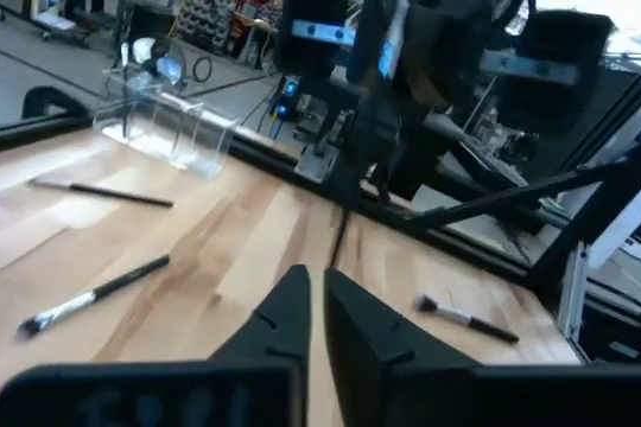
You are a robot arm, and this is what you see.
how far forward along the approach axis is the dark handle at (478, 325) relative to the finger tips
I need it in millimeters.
Looks like 287 millimeters.
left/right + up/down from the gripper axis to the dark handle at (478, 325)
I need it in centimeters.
It's 21.8 centimeters to the right and 22.1 centimeters down.
